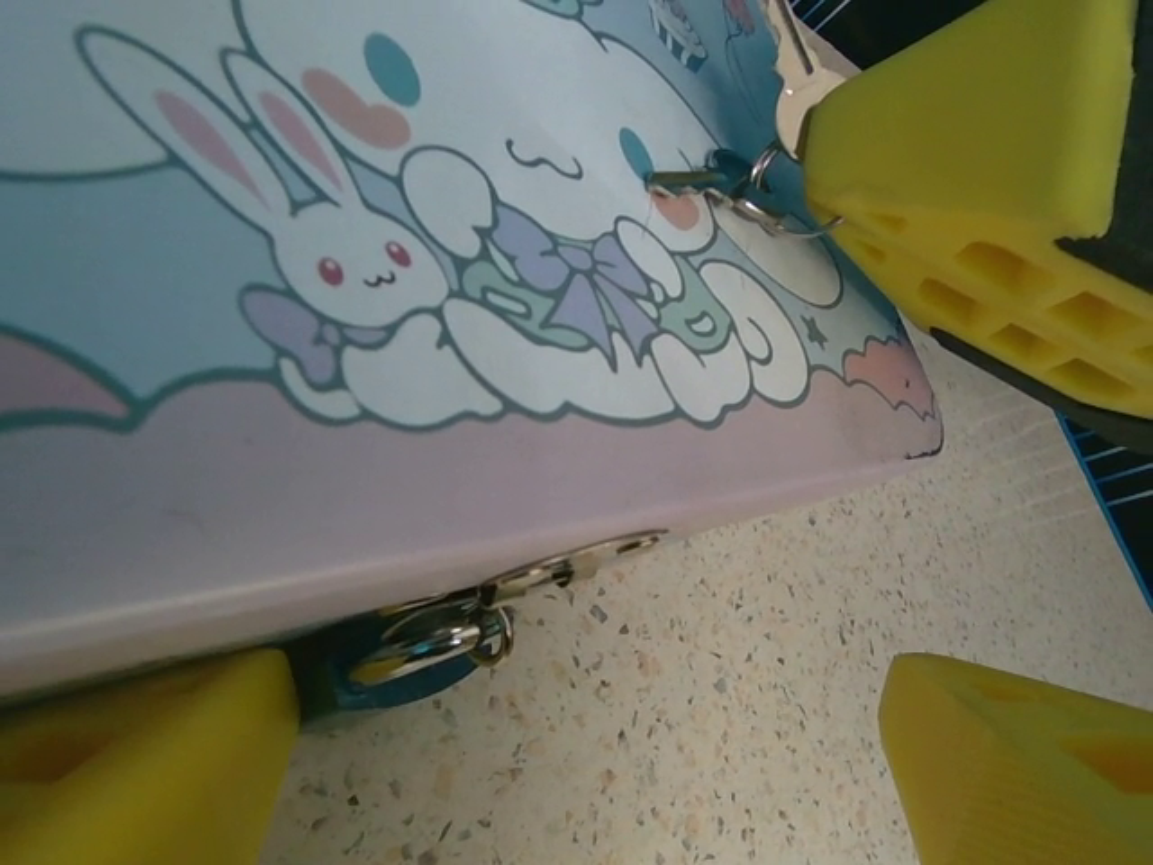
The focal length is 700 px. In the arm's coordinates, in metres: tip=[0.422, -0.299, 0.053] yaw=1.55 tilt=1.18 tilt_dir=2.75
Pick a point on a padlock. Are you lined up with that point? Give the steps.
Padlock: pixel (418, 649)
Where the gripper would land if lowered vertically: (432, 728)
Error right in the image ≈ -0.022 m
Error up in the image ≈ 0.003 m
Image right, in the arm's axes = (cos(yaw), sin(yaw)) = (cos(1.55), sin(1.55)) = (0.021, 1.000)
Image up, in the arm's axes = (-sin(yaw), cos(yaw)) = (-1.000, 0.021)
Move = error right · image right + error up · image up = -0.022 · (0.021, 1.000) + 0.003 · (-1.000, 0.021) = (-0.003, -0.022) m
Target = tip + move = (0.422, -0.299) + (-0.003, -0.022) = (0.419, -0.321) m
Distance to move = √((-0.003)² + (-0.022)²) = 0.022 m
Lined up (within 0.02 m)? 0.022 ≥ 0.02, so no
